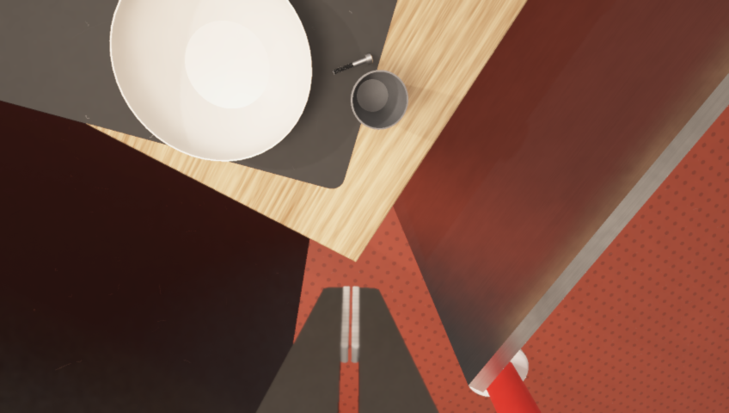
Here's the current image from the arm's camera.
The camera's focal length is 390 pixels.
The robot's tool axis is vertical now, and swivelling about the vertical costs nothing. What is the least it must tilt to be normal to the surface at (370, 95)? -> 0°.
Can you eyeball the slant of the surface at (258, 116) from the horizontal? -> 25°.
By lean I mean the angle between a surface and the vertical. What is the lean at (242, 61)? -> 90°.
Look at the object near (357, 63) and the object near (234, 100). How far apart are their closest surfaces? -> 0.032 m.
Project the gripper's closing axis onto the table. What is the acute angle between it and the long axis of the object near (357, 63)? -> 22°.
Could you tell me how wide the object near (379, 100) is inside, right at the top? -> 0.049 m.
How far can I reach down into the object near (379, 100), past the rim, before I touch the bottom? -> 0.074 m.
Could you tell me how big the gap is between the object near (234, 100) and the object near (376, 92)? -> 0.040 m.
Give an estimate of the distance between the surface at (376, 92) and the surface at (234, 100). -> 0.153 m.
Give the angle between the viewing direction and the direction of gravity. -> 20°.
